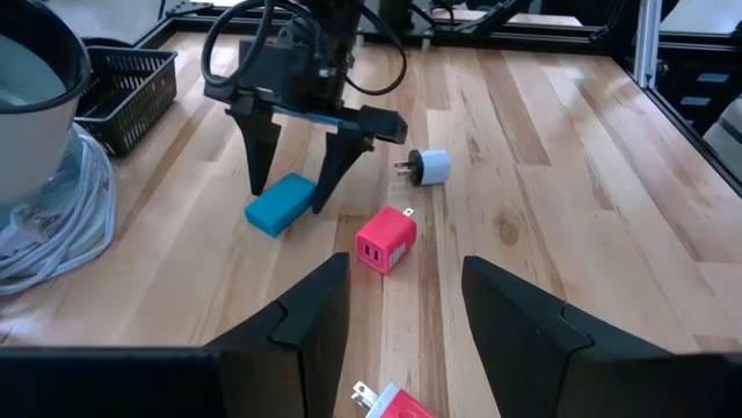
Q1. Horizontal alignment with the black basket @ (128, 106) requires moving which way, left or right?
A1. I'd say left.

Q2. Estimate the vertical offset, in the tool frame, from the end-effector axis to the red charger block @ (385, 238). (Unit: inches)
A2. The gripper should go 2.6 in down.

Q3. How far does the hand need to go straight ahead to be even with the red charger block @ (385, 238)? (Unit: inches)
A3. 6.8 in or so.

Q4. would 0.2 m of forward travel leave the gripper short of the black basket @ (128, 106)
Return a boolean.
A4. True

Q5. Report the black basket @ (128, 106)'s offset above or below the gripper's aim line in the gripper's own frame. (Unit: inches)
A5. Shift 1.1 in up.

